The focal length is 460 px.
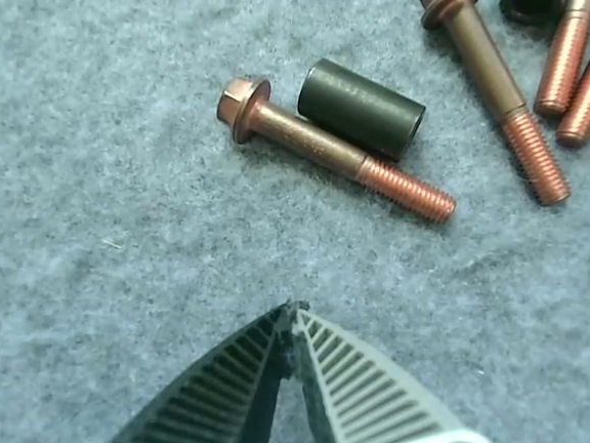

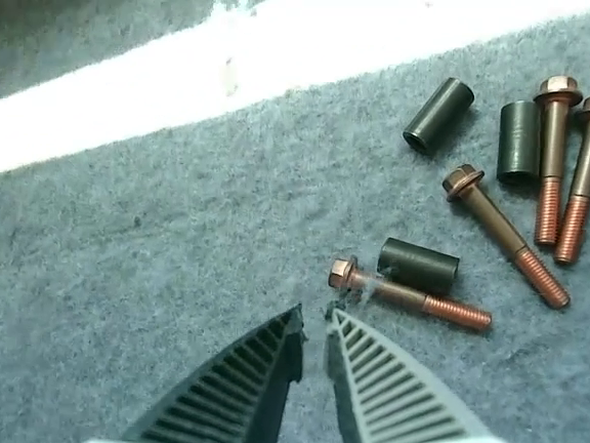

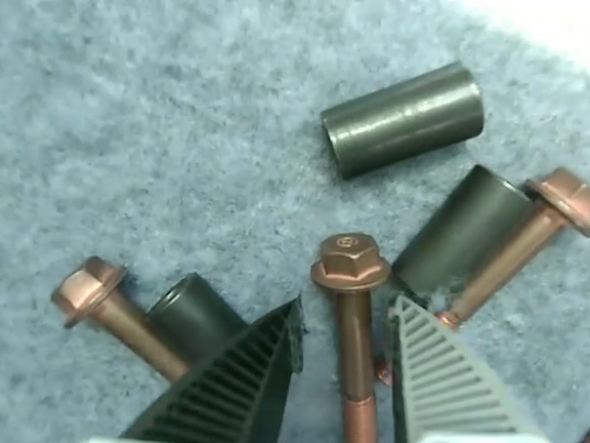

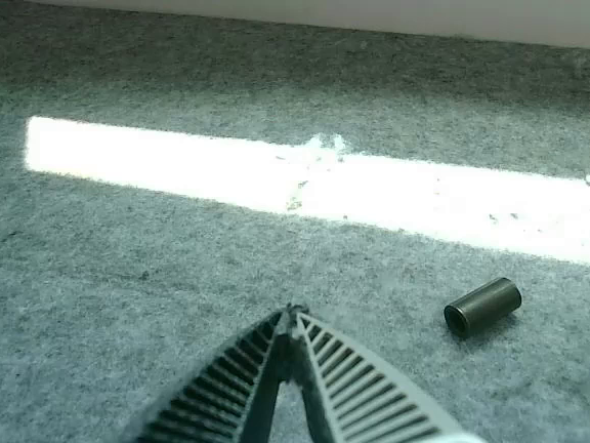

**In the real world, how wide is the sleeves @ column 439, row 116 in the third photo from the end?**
About 0.8 inches.

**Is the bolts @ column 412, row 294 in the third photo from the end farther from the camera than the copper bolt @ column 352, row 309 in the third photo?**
Yep.

